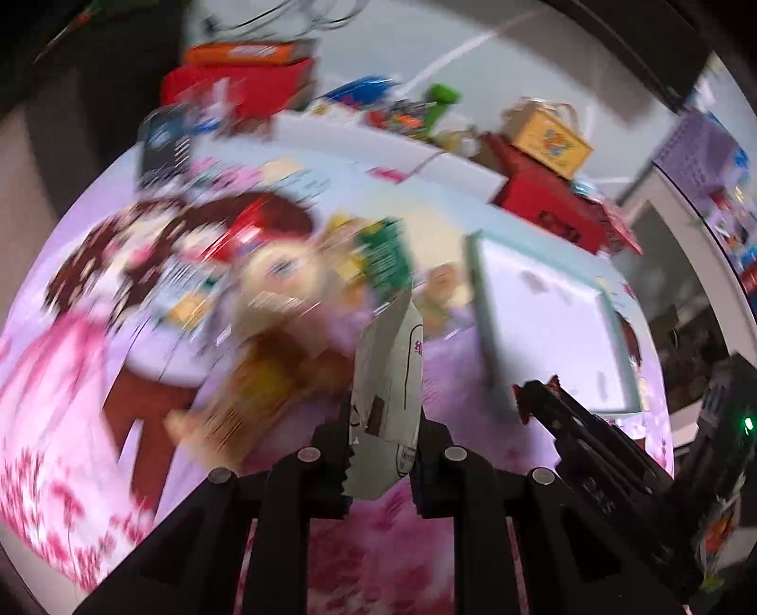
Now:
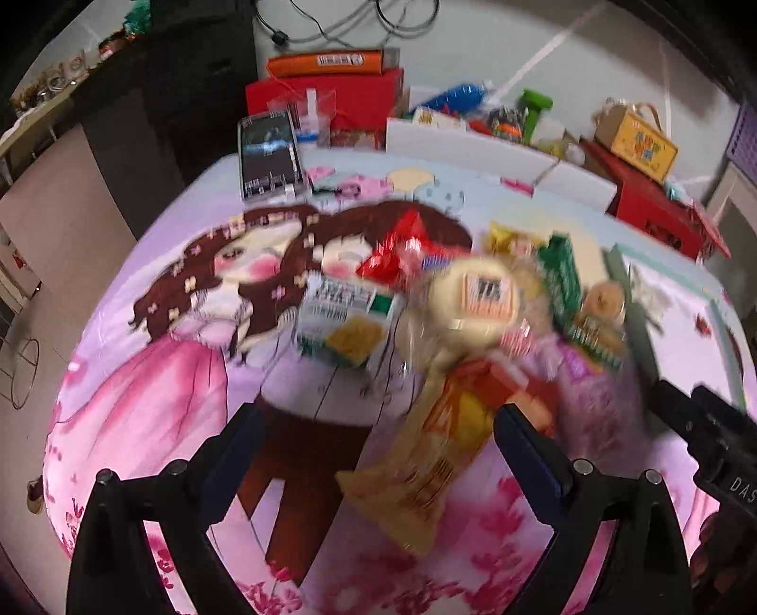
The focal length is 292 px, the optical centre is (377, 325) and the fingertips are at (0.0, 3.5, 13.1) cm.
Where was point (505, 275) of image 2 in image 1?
[305, 257]
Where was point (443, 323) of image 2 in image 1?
[246, 299]
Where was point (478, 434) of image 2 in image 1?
[280, 392]
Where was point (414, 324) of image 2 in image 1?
[232, 299]
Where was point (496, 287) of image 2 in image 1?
[288, 268]
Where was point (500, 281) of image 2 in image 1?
[293, 262]
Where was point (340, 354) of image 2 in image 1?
[179, 323]
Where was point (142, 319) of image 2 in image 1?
[51, 300]
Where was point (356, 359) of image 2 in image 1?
[189, 326]
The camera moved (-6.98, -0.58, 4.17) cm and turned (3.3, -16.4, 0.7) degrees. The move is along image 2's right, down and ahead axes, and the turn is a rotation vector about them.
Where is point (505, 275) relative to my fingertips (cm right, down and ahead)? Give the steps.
Same point in image 1: (305, 257)
Lens distortion: too large to triangulate
Estimated depth ≈ 15.7 cm
Right of the camera ≈ 7.5 cm
Down from the camera ≈ -3.0 cm
From the fingertips = (right, down, depth) - fingertips = (7.5, -3.0, 15.7) - (0.0, 3.5, 13.1) = (7.5, -6.5, 2.6) cm
Would the fingertips close on that exact spot? no
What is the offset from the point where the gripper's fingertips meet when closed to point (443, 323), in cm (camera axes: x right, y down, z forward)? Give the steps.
Same point in image 1: (246, 299)
Lens distortion: too large to triangulate
Estimated depth ≈ 16.1 cm
Right of the camera = (x - centre x) * depth / focal length = (443 - 377) * 16.1 / 292 = 3.6 cm
Down from the camera = (y - centre y) * depth / focal length = (323 - 325) * 16.1 / 292 = -0.1 cm
From the fingertips = (right, down, depth) - fingertips = (3.6, -0.1, 16.1) - (0.0, 3.5, 13.1) = (3.6, -3.6, 3.0) cm
Would the fingertips close on that exact spot? no
